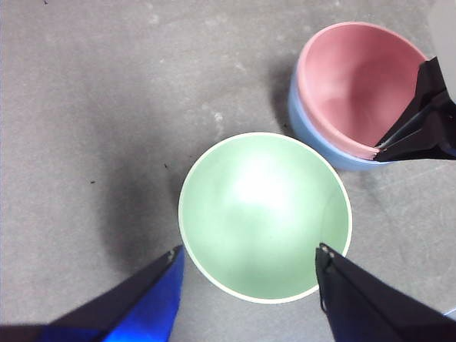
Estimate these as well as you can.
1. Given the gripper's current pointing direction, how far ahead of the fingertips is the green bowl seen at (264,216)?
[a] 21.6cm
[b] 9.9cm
[a] 21.6cm
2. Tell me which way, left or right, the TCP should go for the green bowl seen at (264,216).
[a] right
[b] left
[a] right
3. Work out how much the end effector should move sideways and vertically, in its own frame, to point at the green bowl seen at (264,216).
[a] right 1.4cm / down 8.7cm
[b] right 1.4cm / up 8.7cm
[a] right 1.4cm / down 8.7cm
